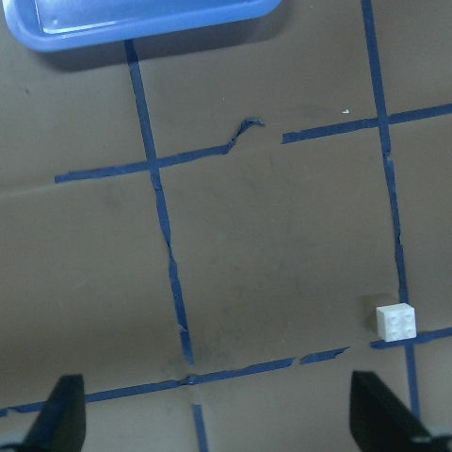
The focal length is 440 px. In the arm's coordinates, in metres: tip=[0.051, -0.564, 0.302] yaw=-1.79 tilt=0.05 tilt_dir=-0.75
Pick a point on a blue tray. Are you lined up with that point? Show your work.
Blue tray: pixel (47, 25)
Spot straight below the gripper: (188, 260)
Error right in the image ~ -0.133 m
Error up in the image ~ 0.240 m
Image right, in the arm's axes = (cos(yaw), sin(yaw)) = (cos(-1.79), sin(-1.79)) = (-0.217, -0.976)
Image up, in the arm's axes = (-sin(yaw), cos(yaw)) = (0.976, -0.217)
Move = error right * image right + error up * image up = -0.133 * (-0.217, -0.976) + 0.240 * (0.976, -0.217) = (0.263, 0.078) m
New position = tip + move = (0.051, -0.564) + (0.263, 0.078) = (0.314, -0.486) m
Length of the move = sqrt(0.263**2 + 0.078**2) = 0.274 m
Lined up (within 0.02 m)? 0.274 >= 0.02, so no
